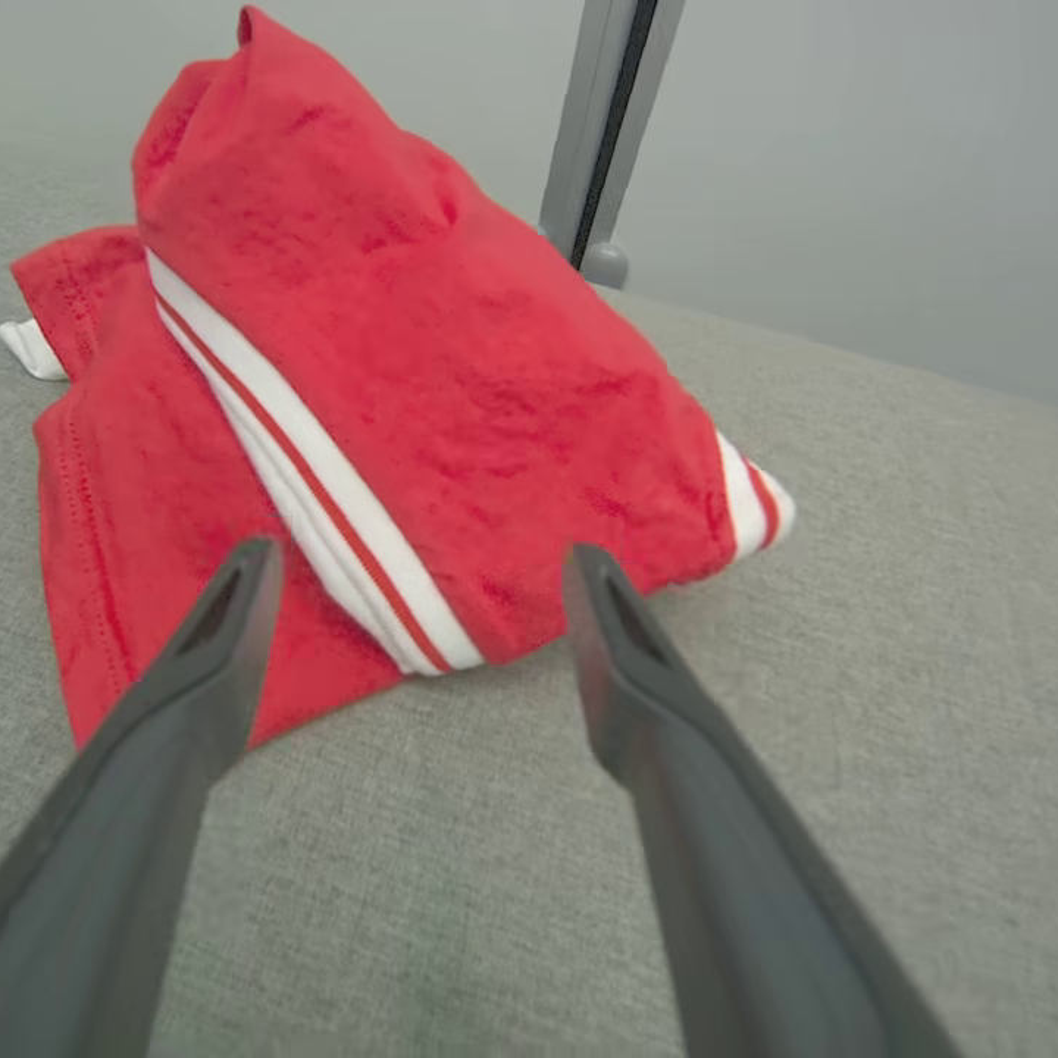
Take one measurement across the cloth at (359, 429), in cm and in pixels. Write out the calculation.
True span ≈ 17.5 cm
Opposite edges: (72, 720), (545, 241)
Span in pixels = √((545 - 72)² + (720 - 241)²) = 673 px
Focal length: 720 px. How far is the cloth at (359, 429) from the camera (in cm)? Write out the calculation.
Depth = focal length × true span / span in pixels = 720 × 17.5 / 673 = 18.7 cm
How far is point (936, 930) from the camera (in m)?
0.168
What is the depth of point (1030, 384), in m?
0.576
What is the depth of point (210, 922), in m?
0.155
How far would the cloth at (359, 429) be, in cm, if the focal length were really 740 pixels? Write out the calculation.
Depth = focal length × true span / span in pixels = 740 × 17.5 / 673 = 19.2 cm
